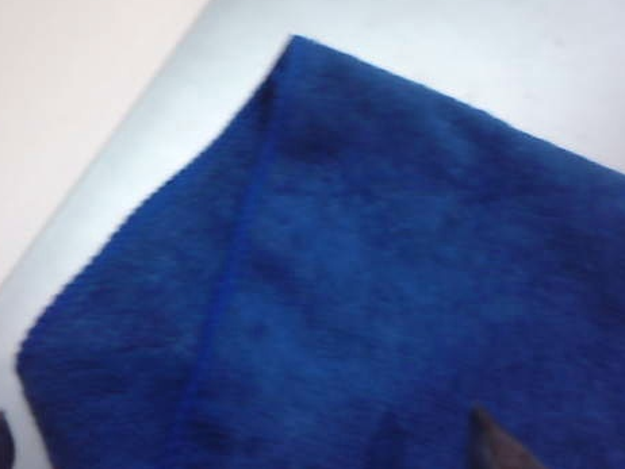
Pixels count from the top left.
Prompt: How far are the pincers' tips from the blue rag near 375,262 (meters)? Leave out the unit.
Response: 0.074

